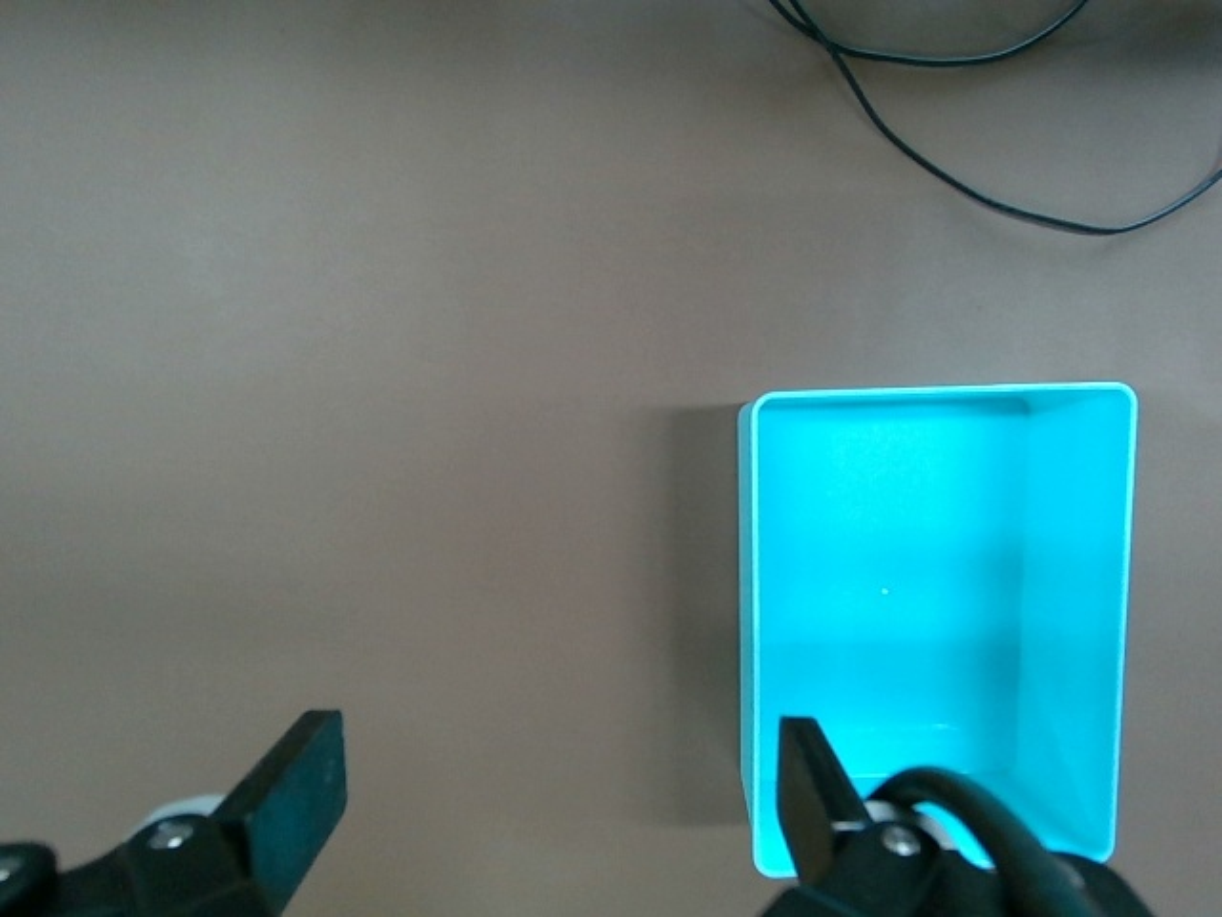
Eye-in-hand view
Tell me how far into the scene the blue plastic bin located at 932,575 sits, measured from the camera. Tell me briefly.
Somewhere near 55.8 centimetres.
